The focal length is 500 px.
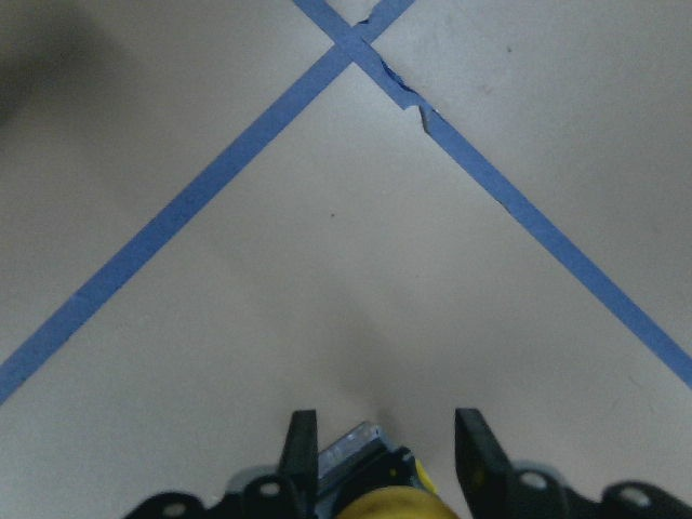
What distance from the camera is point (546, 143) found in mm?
215

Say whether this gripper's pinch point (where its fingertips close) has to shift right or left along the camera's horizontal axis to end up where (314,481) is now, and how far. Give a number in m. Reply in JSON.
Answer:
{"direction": "left", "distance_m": 0.021}

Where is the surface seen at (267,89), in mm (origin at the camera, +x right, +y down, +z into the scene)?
(-32, -68, 201)

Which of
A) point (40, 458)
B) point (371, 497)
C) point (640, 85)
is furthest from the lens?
point (640, 85)

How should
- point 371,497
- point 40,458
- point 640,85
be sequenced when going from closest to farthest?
point 371,497
point 40,458
point 640,85

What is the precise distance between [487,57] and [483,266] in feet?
0.296

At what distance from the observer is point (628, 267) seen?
0.698ft

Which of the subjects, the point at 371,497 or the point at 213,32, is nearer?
the point at 371,497

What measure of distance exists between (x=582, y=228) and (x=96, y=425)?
204 mm

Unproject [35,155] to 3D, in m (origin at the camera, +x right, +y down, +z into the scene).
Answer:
(-0.116, -0.039, 0.186)

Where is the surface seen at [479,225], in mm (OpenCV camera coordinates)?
(54, -14, 206)

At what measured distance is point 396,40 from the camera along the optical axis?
211 mm

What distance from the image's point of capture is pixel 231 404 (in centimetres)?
18.5

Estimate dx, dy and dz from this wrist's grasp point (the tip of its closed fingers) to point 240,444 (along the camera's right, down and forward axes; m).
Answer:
(-0.051, 0.010, 0.023)

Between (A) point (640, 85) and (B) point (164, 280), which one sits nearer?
(B) point (164, 280)

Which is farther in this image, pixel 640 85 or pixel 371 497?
pixel 640 85

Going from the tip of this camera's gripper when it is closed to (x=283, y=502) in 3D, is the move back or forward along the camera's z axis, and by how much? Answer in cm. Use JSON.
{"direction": "back", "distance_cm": 5.3}

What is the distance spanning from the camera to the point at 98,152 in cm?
18.9

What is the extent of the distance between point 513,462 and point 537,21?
0.614 ft

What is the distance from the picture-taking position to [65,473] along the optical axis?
17.5 cm

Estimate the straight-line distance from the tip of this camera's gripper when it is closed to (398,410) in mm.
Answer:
33

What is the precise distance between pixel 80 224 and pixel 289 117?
88mm

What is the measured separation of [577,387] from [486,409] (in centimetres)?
4.0

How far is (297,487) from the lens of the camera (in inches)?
4.63

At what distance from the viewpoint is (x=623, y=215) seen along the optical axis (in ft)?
0.706

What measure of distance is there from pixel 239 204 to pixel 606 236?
0.501 feet

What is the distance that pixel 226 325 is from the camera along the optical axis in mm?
188
